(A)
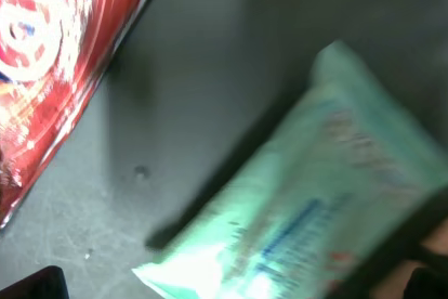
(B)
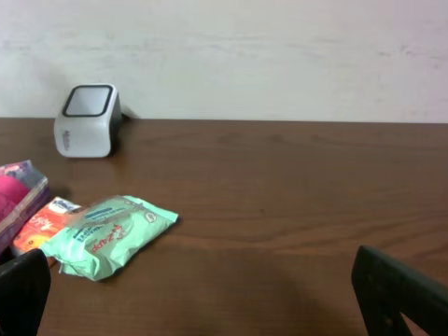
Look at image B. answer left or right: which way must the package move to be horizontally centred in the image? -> Right
